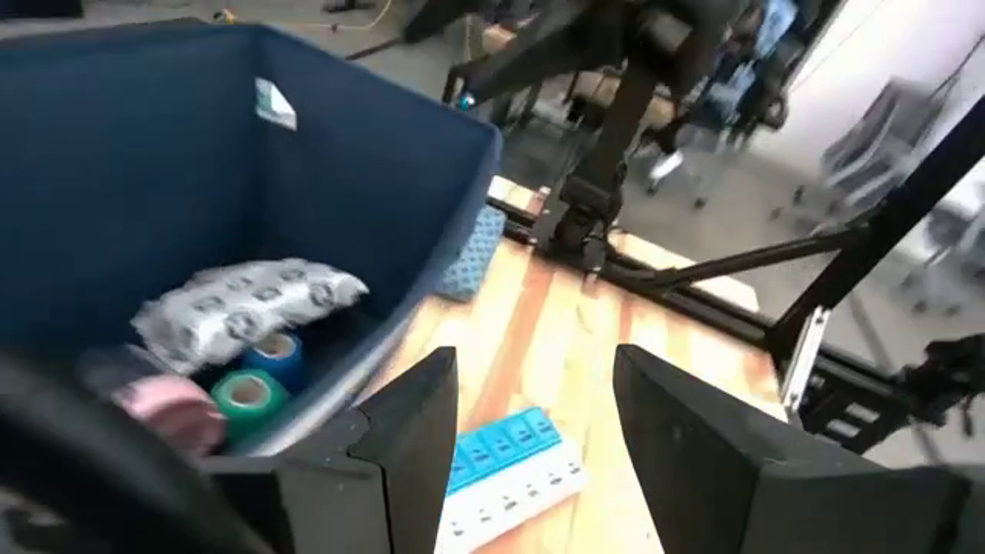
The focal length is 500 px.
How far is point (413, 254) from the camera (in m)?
0.511
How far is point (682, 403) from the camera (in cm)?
7.6
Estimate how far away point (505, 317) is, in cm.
66.3
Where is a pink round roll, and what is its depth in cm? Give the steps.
Pixel: (162, 399)
Endpoints: (136, 380), (219, 440)
Size in pixels = √((219 - 136)² + (440 - 380)²) = 102 px
True size ≈ 7.5 cm
Depth = focal length · true size / size in pixels = 500 · 7.5 / 102 = 36.8 cm
